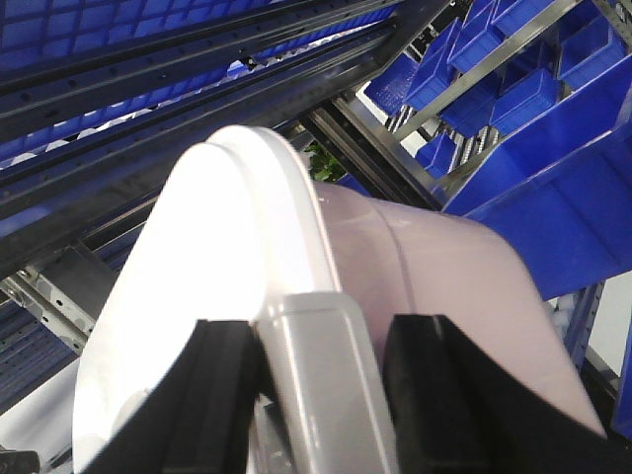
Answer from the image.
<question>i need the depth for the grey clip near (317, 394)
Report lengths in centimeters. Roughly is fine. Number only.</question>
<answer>9</answer>
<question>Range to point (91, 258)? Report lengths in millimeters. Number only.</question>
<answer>580</answer>
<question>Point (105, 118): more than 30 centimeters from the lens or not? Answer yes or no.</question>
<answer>yes</answer>
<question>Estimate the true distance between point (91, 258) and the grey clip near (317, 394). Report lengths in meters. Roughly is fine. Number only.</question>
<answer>0.56</answer>
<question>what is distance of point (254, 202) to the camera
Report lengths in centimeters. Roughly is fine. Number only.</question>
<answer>13</answer>
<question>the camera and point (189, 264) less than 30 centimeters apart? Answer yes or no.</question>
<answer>yes</answer>
